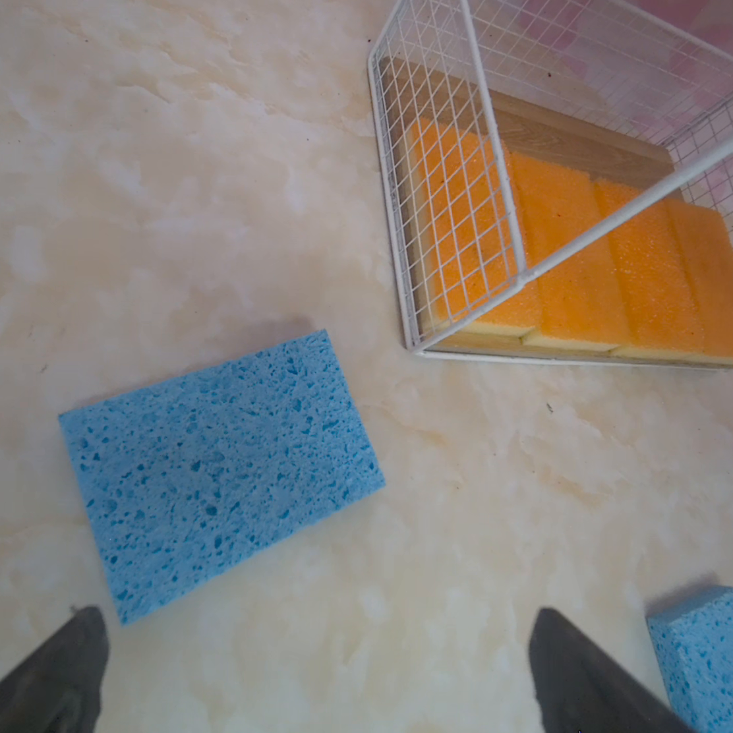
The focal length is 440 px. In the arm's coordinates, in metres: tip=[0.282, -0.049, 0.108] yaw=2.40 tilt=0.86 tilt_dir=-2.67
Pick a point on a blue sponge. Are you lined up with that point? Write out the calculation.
Blue sponge: at (220, 465)
Where the gripper would land if it went straight down: (217, 590)
Error right in the picture ≈ -0.004 m
Error up in the picture ≈ 0.046 m
Picture right, in the arm's axes = (cos(yaw), sin(yaw)) = (cos(2.40), sin(2.40)) = (-0.737, 0.675)
Picture up, in the arm's axes = (-sin(yaw), cos(yaw)) = (-0.675, -0.737)
Move = error right × picture right + error up × picture up = -0.004 × (-0.737, 0.675) + 0.046 × (-0.675, -0.737) = (-0.028, -0.037) m
New position = tip + move = (0.282, -0.049) + (-0.028, -0.037) = (0.254, -0.086) m
Length of the move = √((-0.028)² + (-0.037)²) = 0.046 m
Lined up (within 0.02 m)? 0.046 ≥ 0.02, so no
